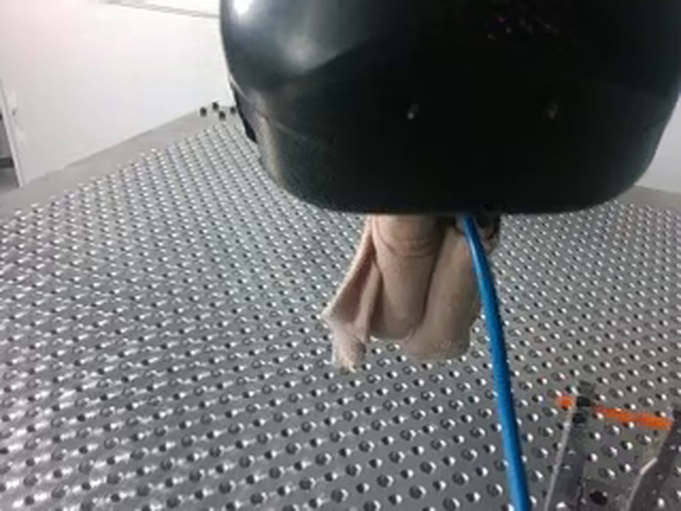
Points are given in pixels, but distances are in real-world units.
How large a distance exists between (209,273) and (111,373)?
141 mm

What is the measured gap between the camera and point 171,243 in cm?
61.2

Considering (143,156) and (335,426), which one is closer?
(335,426)

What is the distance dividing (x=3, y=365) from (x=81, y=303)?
80 millimetres

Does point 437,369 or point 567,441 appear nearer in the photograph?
point 567,441

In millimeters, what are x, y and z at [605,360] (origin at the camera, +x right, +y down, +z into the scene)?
(198, 79, 471)

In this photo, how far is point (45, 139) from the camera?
6.052ft

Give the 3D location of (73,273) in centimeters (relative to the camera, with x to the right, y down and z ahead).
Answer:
(-22.3, 1.6, 56.2)

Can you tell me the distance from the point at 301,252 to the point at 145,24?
1144 millimetres

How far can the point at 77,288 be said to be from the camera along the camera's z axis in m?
0.542

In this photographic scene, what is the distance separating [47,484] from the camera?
36.6 centimetres

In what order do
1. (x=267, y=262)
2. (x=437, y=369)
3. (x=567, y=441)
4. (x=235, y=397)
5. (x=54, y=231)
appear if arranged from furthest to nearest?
(x=54, y=231), (x=267, y=262), (x=437, y=369), (x=235, y=397), (x=567, y=441)

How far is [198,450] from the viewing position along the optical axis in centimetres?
38.9

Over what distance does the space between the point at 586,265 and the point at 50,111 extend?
1608 millimetres

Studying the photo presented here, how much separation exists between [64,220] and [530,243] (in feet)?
1.490

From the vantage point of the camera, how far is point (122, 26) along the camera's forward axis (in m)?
1.570

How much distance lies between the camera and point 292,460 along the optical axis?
38.2 cm

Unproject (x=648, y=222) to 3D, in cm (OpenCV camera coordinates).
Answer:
(33.5, -3.6, 68.8)

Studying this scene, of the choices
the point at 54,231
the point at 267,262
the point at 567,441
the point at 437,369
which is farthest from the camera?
the point at 54,231

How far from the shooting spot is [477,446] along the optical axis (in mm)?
393

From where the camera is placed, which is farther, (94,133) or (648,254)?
(94,133)

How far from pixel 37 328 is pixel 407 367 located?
0.273m

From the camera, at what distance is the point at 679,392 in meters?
0.442
